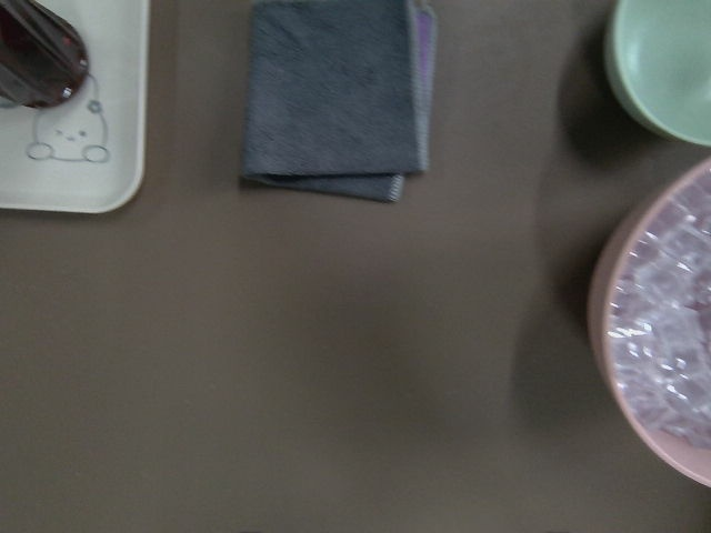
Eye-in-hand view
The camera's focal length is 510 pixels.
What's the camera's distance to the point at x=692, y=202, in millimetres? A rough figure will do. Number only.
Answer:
320
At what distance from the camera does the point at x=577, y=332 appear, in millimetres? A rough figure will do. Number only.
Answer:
368
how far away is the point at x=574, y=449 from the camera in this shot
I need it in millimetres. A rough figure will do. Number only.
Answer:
377
